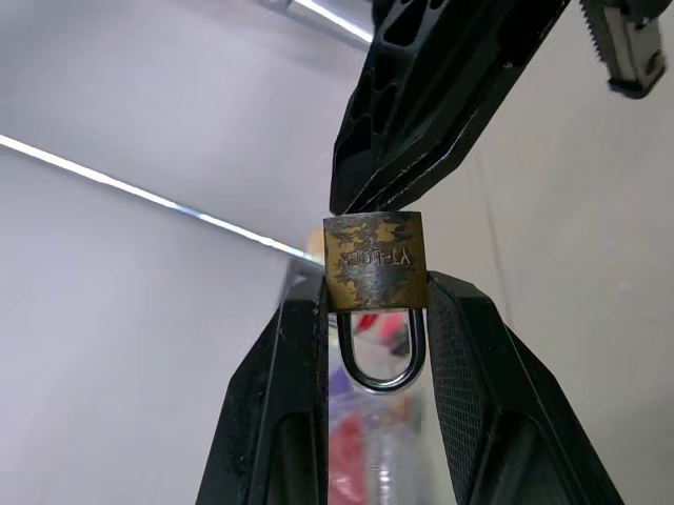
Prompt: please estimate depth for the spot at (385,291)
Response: approx. 99 millimeters

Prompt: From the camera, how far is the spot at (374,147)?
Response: approx. 104 millimeters

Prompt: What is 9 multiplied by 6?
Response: 54

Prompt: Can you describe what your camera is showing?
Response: Black gripper fingers surround a worn brass-coloured padlock with a silver shackle, with pale surfaces and blurry colourful items in the background.

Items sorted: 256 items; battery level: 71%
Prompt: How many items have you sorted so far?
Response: 256 items

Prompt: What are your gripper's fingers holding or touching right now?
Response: A worn brass padlock

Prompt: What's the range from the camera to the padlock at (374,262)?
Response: approx. 101 millimeters

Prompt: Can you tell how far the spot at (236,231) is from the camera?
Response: approx. 912 millimeters

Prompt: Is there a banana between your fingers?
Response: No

